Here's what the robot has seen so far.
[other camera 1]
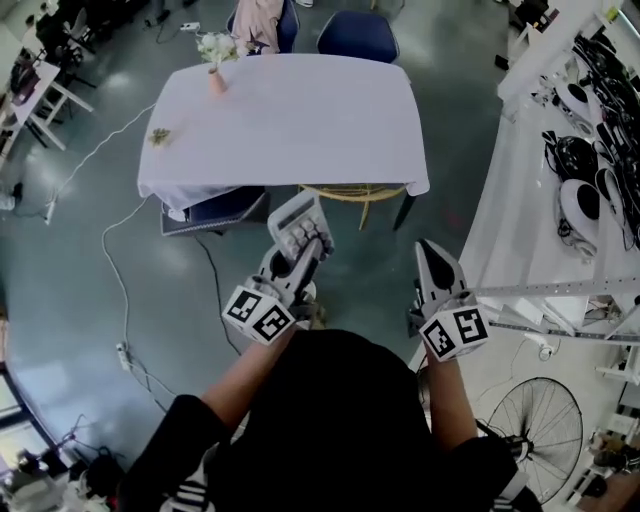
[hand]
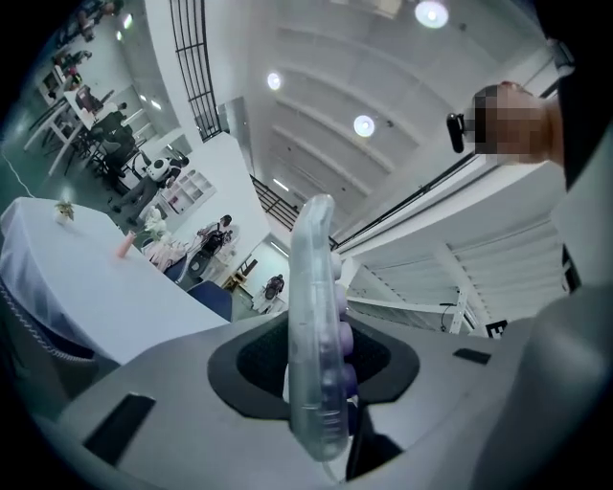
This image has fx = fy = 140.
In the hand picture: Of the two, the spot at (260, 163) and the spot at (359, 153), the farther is the spot at (260, 163).
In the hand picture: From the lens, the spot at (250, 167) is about 676 cm away.
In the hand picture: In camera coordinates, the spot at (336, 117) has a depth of 403 cm.
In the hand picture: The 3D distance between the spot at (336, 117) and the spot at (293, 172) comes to 376 cm.
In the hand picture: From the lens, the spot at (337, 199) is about 707 cm away.
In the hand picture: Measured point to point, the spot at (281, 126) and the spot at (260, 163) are 211 cm apart.
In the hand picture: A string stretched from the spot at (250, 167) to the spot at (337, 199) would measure 482 cm.
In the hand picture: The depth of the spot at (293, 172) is 730 cm.
